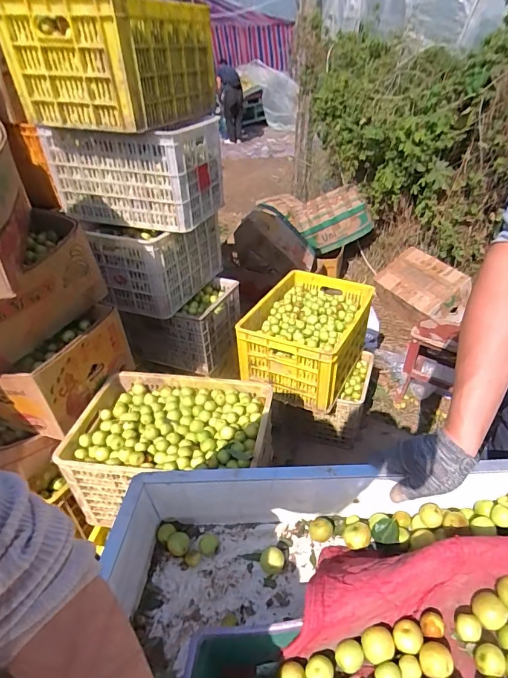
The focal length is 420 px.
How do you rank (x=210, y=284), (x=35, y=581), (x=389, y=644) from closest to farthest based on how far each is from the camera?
1. (x=35, y=581)
2. (x=389, y=644)
3. (x=210, y=284)

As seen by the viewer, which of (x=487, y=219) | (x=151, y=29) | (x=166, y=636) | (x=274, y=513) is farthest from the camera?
(x=487, y=219)

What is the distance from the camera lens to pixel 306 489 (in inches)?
22.40

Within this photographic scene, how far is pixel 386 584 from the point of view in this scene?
0.420 m

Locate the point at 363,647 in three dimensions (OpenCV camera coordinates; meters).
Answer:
(0.125, 0.351, 0.432)

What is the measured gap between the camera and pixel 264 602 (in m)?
0.520

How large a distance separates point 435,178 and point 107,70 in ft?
6.860

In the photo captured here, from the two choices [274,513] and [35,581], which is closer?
[35,581]

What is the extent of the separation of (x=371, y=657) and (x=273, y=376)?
1125mm

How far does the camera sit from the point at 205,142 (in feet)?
4.772

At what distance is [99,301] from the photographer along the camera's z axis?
1.241 m

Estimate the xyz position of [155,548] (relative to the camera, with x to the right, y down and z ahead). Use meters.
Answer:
(-0.143, 0.309, 0.602)

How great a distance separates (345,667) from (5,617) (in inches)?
13.98

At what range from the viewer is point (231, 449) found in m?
1.004

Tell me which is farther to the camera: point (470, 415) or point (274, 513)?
point (274, 513)

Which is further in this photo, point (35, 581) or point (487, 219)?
point (487, 219)

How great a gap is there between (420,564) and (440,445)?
143mm

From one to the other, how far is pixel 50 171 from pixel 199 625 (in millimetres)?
1469

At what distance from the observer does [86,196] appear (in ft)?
4.874

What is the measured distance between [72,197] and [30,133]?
0.674 feet

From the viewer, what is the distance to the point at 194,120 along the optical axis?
1391 millimetres

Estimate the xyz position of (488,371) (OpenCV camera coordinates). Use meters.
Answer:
(0.294, 0.041, 0.494)

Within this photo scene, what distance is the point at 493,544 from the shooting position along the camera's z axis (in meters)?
0.439
